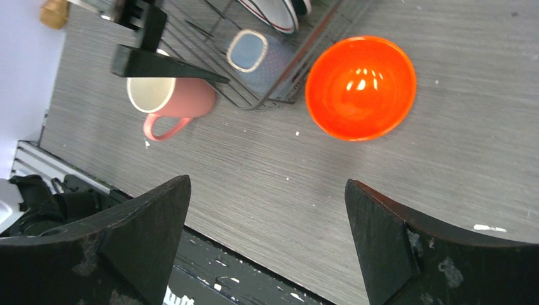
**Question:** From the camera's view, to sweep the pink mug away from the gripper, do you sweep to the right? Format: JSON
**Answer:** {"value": "no"}

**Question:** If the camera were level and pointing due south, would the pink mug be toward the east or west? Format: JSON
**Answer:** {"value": "east"}

